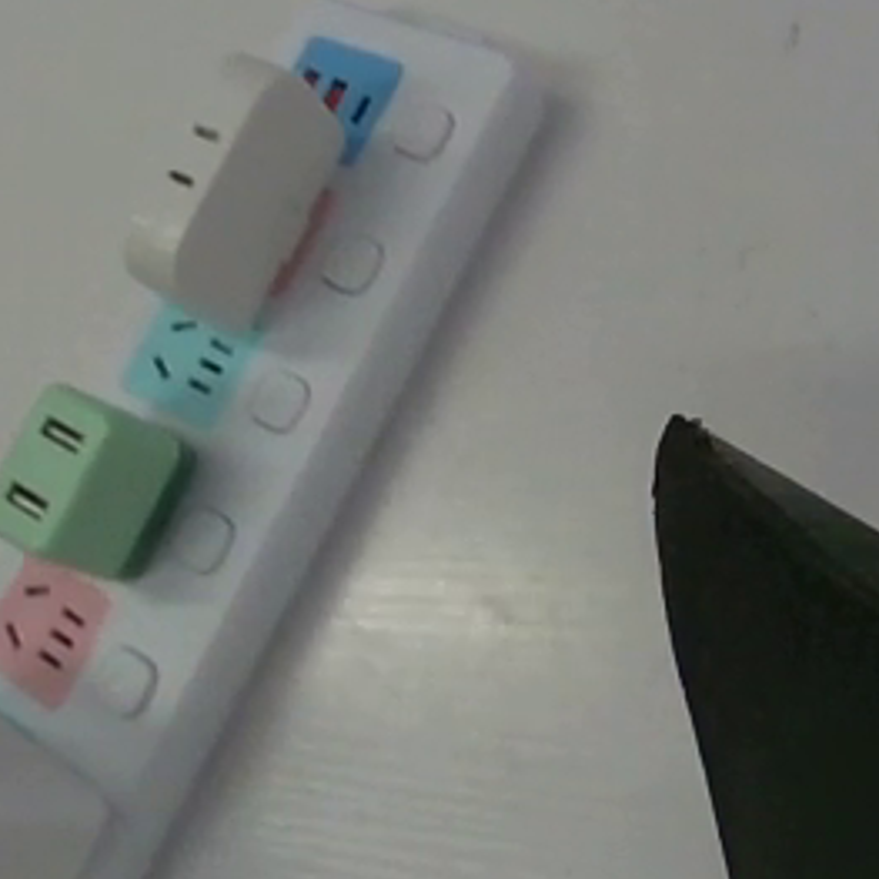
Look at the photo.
1. If the camera had to face away from the white power strip seen at (279, 412), which way would it rotate, left or right?
right
2. Measuring in pixels up from the bottom edge of the photo, is the white plug seen at (218, 222) at a lesser height than the white power strip seen at (279, 412)?
no
3. If the photo were rotated a quarter turn clockwise, would the white plug seen at (218, 222) end up nearer the top or bottom?
top
4. If you were aiming the camera, would you swing it left or right to put the white power strip seen at (279, 412) dead centre?
left
5. Pushing the white plug seen at (218, 222) from its right side in the image, would it travel toward the middle or the edge of the photo?
the edge
